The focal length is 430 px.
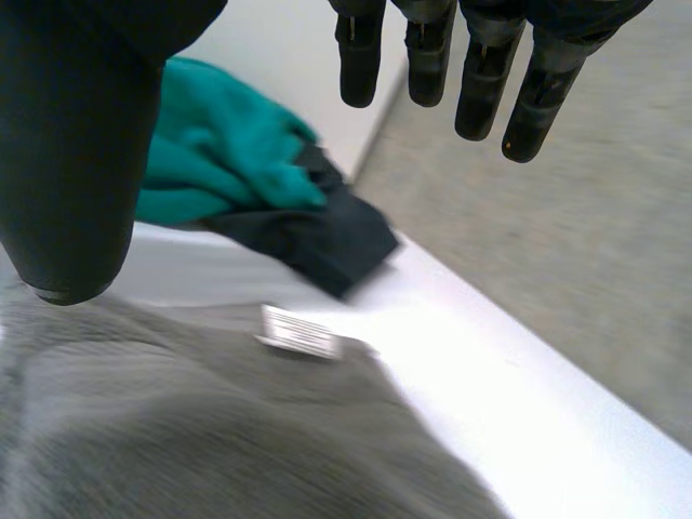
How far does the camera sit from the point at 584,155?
0.563 meters

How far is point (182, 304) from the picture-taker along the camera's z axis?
0.949 feet

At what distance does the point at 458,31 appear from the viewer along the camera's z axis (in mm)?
731

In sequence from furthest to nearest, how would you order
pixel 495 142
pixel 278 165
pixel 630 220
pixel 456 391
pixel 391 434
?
pixel 495 142 > pixel 630 220 > pixel 278 165 > pixel 456 391 > pixel 391 434

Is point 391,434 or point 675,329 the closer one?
point 391,434

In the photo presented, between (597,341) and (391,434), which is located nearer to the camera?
(391,434)

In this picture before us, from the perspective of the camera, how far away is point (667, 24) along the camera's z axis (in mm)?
509

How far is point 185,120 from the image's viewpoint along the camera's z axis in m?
0.396

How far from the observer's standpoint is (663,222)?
1.615 ft

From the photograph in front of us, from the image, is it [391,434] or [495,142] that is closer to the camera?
[391,434]

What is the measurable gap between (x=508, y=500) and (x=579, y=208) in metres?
0.431

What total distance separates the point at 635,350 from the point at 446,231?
0.314 meters

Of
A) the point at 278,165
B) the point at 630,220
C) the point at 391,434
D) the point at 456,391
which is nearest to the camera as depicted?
the point at 391,434

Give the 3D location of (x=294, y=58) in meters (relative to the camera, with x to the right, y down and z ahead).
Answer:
(-0.075, -0.311, 0.669)

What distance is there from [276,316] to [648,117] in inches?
20.14

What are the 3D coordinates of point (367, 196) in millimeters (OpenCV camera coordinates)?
(50, -120, 858)

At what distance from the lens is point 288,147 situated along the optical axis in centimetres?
50.8

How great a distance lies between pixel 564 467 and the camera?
310 mm

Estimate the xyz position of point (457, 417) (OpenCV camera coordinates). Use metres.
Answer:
(0.084, 0.117, 0.308)

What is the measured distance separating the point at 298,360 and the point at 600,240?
452 mm

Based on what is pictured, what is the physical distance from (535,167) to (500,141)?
0.250ft

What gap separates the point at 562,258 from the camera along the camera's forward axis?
22.49 inches

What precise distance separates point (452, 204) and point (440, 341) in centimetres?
34.8
